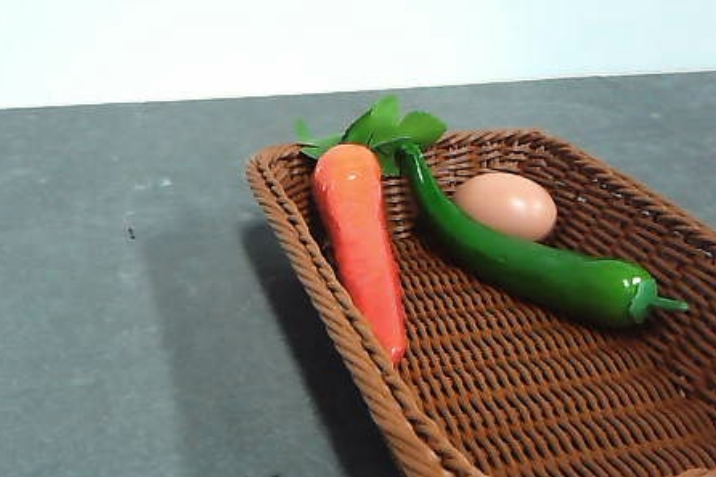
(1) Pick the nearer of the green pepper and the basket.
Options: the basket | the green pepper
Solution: the basket
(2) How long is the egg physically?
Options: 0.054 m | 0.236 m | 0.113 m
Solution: 0.054 m
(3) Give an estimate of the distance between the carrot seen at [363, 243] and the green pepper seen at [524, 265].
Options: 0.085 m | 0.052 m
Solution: 0.085 m
